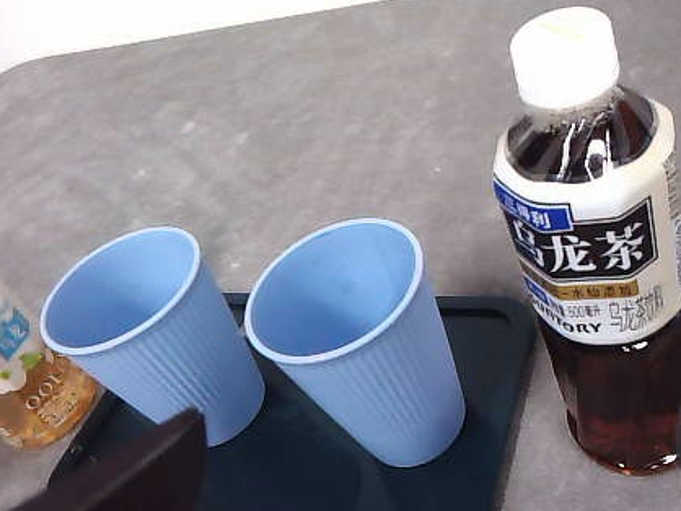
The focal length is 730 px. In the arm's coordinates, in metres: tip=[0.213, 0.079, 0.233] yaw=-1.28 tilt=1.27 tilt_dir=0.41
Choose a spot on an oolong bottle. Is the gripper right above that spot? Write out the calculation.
Oolong bottle: at (600, 246)
Going straight down, the gripper lands: below the picture
Offset right in the picture ≈ 0.030 m
Offset up in the picture ≈ 0.105 m
Picture right, in the arm's axes = (cos(yaw), sin(yaw)) = (cos(-1.28), sin(-1.28)) = (0.287, -0.958)
Picture up, in the arm's axes = (-sin(yaw), cos(yaw)) = (0.958, 0.287)
Move = offset right × picture right + offset up × picture up = 0.030 × (0.287, -0.958) + 0.105 × (0.958, 0.287) = (0.109, 0.001) m
Goal = tip + move = (0.213, 0.079) + (0.109, 0.001) = (0.322, 0.080) m
Length of the move = √(0.109² + 0.001²) = 0.109 m
Lined up (within 0.02 m)? 0.109 ≥ 0.02, so no
